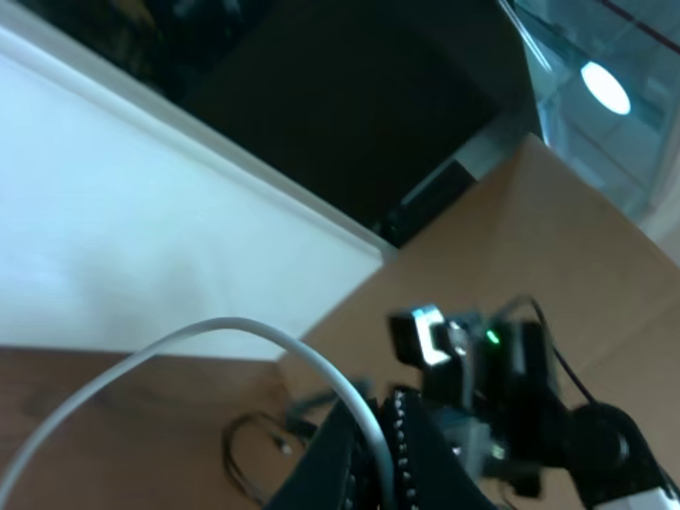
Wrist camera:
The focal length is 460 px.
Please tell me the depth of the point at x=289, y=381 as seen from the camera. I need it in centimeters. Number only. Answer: 107.2
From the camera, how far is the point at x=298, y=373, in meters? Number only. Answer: 1.068
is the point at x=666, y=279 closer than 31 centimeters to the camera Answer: Nope.
